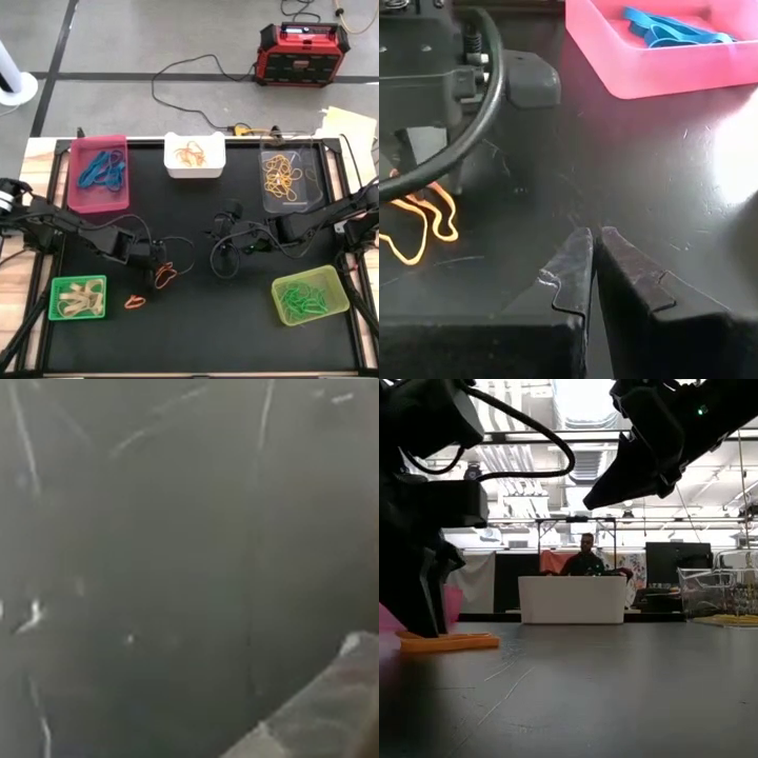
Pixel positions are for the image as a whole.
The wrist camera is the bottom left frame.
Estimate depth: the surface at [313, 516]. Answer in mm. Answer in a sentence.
The surface at [313, 516] appears at a camera distance of 95 millimetres.
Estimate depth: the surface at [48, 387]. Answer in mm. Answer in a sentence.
The surface at [48, 387] appears at a camera distance of 103 millimetres.
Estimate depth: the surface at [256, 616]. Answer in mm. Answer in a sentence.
The surface at [256, 616] appears at a camera distance of 97 millimetres.
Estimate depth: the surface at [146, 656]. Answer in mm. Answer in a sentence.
The surface at [146, 656] appears at a camera distance of 101 millimetres.
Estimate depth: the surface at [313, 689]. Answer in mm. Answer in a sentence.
The surface at [313, 689] appears at a camera distance of 84 millimetres.
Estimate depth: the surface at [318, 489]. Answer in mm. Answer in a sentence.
The surface at [318, 489] appears at a camera distance of 94 millimetres.
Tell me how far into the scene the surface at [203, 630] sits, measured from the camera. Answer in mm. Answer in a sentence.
From the lens, the surface at [203, 630] is about 99 millimetres away.
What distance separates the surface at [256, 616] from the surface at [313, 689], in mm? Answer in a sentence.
The estimated distance from the surface at [313, 689] to the surface at [256, 616] is 16 millimetres.
